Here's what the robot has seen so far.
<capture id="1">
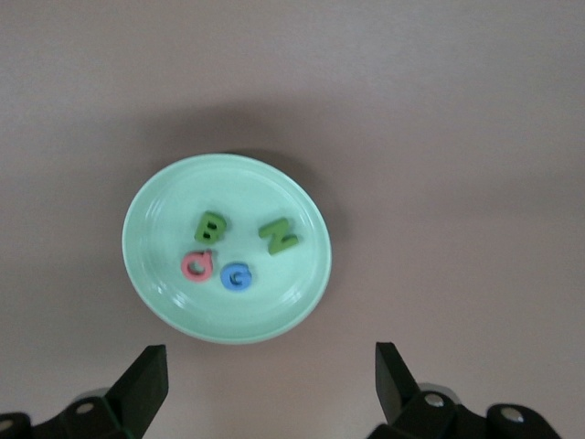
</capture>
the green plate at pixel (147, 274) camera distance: 355 millimetres
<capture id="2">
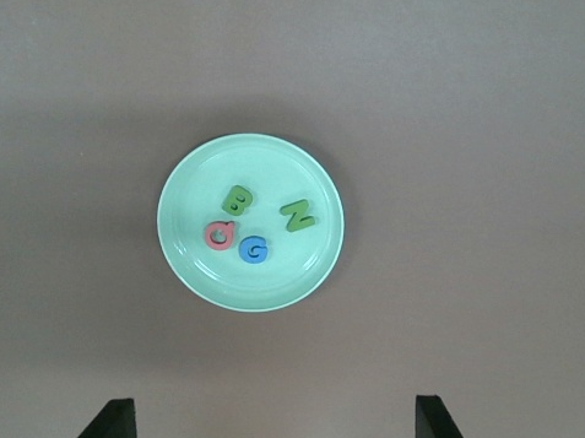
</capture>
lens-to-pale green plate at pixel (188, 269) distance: 531 millimetres
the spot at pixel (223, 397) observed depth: 599 millimetres
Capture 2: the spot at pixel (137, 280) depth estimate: 555 millimetres
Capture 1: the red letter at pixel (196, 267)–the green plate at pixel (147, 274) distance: 50 millimetres
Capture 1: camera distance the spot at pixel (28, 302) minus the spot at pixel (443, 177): 61 millimetres
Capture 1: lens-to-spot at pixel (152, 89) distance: 307 millimetres
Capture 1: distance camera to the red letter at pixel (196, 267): 364 millimetres
